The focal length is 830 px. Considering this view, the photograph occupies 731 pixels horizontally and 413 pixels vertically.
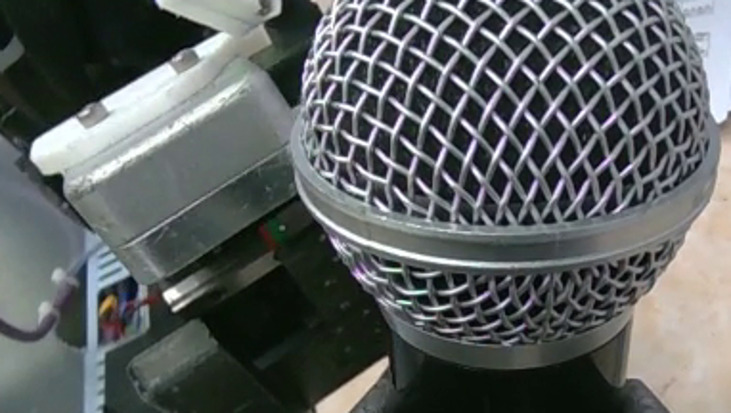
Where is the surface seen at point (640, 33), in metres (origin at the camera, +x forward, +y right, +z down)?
(0.095, 0.032, -0.021)

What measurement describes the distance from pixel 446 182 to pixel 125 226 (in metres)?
0.089

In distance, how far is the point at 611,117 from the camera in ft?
0.299

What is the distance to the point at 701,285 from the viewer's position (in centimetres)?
38.8

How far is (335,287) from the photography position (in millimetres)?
224

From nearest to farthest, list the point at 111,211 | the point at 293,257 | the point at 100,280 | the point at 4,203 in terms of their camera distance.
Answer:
the point at 111,211
the point at 293,257
the point at 100,280
the point at 4,203

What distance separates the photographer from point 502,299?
0.098m

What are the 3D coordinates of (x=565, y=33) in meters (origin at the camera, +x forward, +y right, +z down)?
(0.093, 0.023, -0.020)

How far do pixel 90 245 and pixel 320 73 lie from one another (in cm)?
53.7

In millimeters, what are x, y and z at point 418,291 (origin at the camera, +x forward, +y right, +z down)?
(101, 7, 10)

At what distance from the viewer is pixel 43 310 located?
570 mm

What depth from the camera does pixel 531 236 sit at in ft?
0.301

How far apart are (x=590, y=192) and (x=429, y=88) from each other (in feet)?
0.070

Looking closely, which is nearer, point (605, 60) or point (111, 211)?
point (605, 60)

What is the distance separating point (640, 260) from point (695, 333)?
305 millimetres

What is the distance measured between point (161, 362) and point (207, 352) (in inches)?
0.43

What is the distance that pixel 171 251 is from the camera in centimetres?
17.1

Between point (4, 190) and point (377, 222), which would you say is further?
point (4, 190)

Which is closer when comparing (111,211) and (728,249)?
(111,211)

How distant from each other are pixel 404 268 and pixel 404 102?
19 mm

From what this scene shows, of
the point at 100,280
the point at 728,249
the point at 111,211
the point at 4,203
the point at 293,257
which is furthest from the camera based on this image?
the point at 4,203

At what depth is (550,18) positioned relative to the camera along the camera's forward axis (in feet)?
0.308

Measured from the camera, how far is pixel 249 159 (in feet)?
0.541
